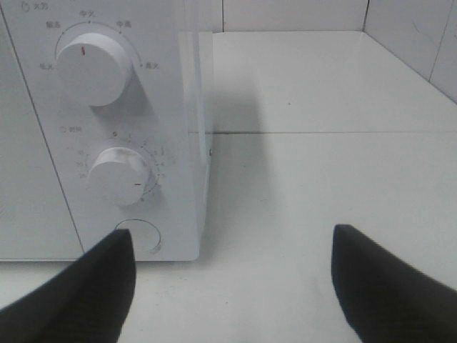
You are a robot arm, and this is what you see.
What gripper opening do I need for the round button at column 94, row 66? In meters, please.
The round button at column 94, row 66: about 0.039 m.
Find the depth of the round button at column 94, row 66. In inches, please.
The camera is 7.5 in from the round button at column 94, row 66.
